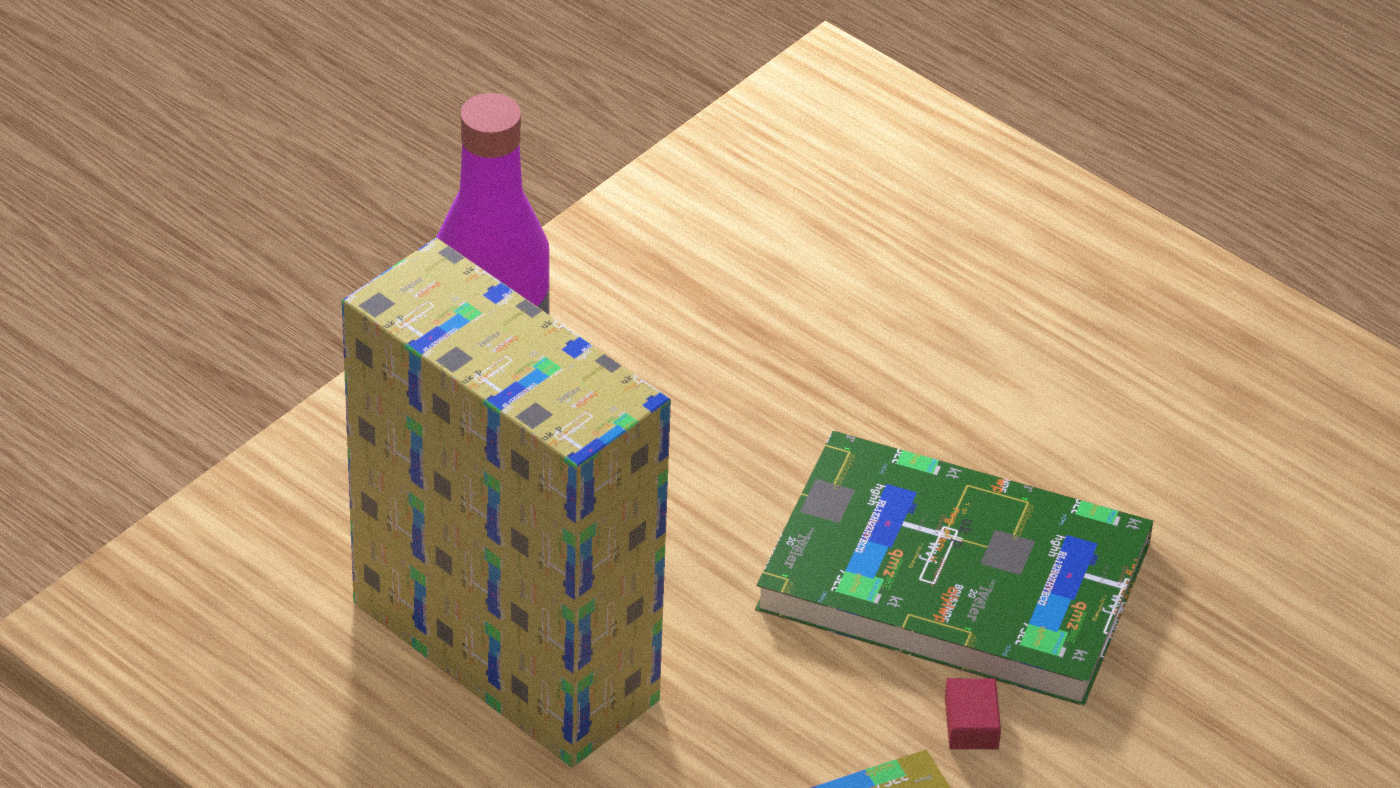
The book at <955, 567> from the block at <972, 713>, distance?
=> 0.10 m
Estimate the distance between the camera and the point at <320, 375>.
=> 3.42 m
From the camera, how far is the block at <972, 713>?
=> 2.12 m
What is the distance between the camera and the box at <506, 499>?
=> 2.02 m
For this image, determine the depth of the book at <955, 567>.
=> 2.19 m
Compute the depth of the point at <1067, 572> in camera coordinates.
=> 2.19 m
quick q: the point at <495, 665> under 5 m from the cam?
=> Yes
